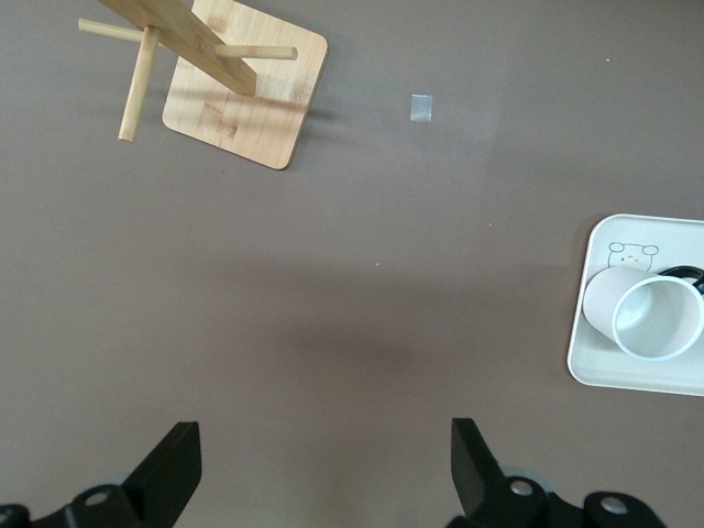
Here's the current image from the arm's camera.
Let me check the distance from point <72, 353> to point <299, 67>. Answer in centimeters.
approximately 48.1 cm
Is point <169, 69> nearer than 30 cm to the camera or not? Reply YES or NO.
NO
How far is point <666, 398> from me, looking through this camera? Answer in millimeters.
approximately 550 mm
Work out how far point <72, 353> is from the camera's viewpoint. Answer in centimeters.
approximately 57.5 cm
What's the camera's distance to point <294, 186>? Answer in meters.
approximately 0.522 m
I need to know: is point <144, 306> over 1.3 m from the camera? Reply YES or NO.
NO
